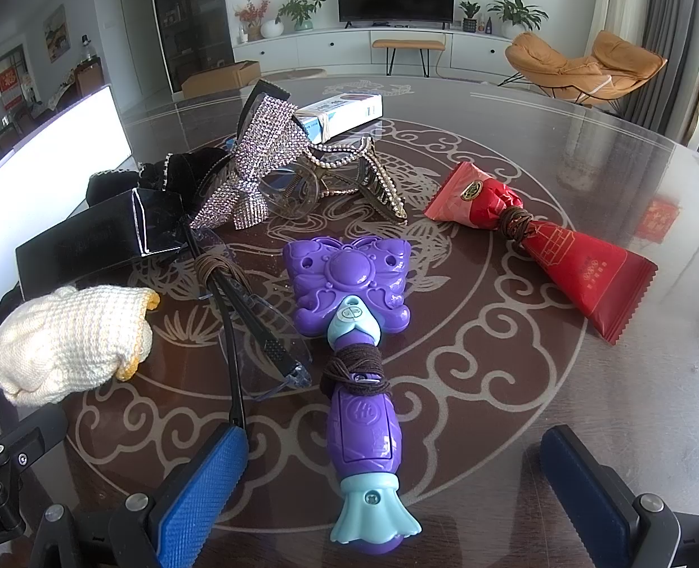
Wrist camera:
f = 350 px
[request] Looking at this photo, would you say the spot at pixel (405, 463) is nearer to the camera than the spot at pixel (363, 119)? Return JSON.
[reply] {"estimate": true}
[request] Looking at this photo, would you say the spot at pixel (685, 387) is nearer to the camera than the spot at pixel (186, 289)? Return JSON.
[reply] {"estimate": true}
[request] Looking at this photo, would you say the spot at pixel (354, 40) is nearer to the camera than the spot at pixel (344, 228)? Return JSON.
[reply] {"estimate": false}
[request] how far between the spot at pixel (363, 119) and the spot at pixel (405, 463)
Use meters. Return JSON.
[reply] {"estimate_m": 0.276}
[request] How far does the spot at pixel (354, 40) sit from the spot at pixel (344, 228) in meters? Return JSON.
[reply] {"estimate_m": 2.732}
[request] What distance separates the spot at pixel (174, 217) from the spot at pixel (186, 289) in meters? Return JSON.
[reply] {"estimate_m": 0.038}
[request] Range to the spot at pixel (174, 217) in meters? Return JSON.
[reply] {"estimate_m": 0.166}
